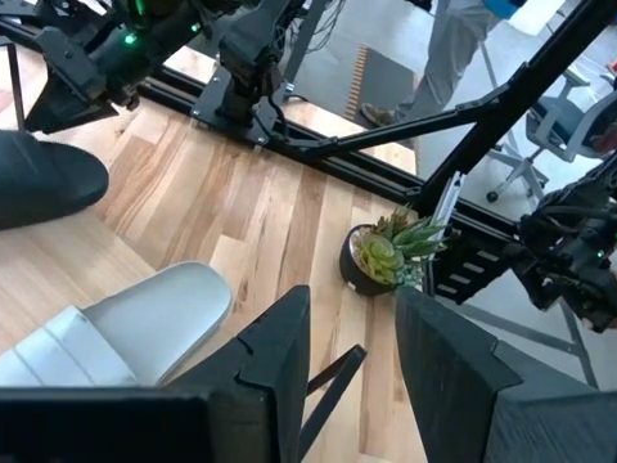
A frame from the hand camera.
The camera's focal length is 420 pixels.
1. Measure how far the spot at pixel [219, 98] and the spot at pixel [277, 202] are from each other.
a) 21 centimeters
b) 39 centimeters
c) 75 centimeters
a
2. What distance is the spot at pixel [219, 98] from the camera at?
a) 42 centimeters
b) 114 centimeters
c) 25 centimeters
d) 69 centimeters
d
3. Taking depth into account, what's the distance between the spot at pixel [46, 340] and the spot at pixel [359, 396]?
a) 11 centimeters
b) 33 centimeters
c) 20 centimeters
b
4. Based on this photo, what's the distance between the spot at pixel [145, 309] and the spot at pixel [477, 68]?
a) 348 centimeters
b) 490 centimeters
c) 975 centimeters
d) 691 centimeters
a
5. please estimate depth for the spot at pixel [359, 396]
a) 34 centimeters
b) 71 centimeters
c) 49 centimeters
c
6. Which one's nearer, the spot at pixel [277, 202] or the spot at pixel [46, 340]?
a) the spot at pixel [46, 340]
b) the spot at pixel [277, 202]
a
